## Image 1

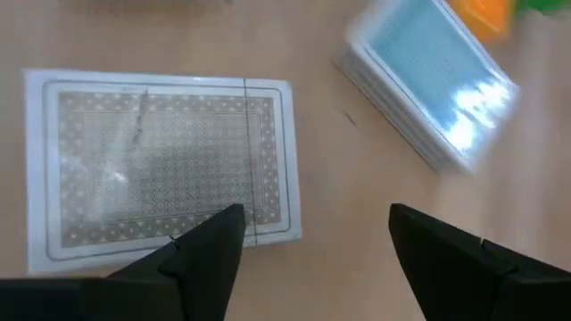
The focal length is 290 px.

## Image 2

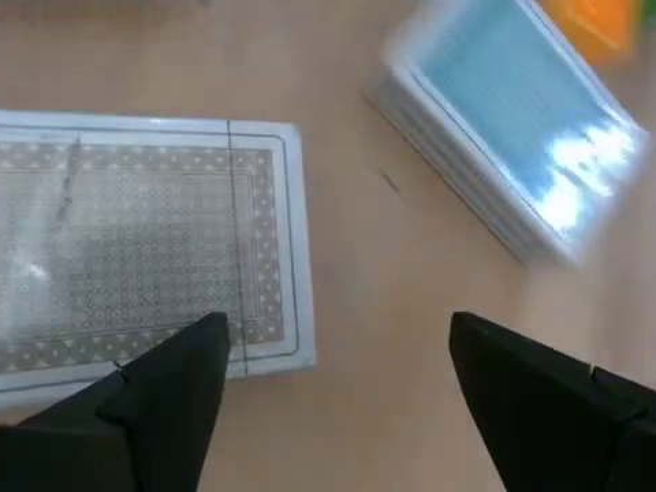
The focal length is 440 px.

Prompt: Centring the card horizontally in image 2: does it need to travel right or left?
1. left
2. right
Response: 2

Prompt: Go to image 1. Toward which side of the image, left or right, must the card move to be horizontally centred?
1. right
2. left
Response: 1

